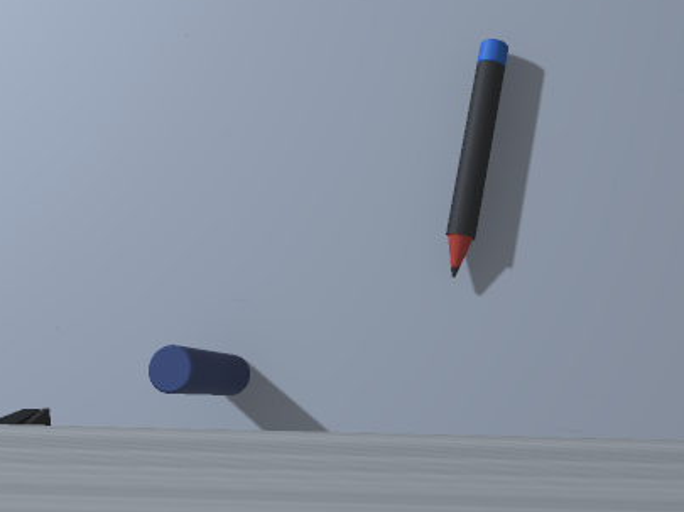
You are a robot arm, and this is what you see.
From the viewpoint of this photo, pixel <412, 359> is 41.0 cm away.
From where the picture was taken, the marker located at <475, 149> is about 40.6 cm away.
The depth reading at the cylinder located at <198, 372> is 36.5 cm.
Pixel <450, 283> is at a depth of 41.2 cm.
